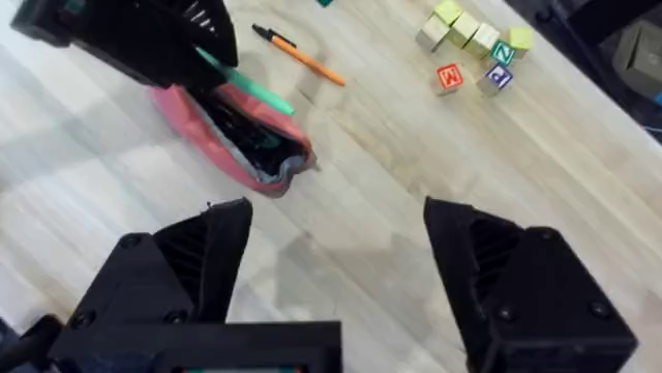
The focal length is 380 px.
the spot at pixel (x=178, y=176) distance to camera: 485 millimeters.
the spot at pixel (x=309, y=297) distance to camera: 480 millimeters.
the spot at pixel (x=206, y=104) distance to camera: 446 millimeters.
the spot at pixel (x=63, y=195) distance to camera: 469 millimeters.
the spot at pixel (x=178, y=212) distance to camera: 479 millimeters.
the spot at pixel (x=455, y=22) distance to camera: 518 millimeters.
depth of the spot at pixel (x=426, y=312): 491 millimeters.
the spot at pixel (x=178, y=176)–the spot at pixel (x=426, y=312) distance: 365 millimeters.
